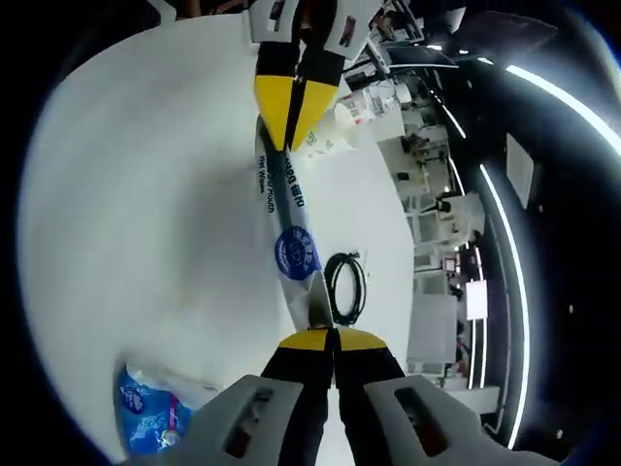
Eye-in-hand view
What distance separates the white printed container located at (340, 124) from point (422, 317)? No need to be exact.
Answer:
122 cm.
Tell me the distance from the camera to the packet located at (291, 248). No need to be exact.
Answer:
11 cm.
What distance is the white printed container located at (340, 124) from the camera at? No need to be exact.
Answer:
24 cm.
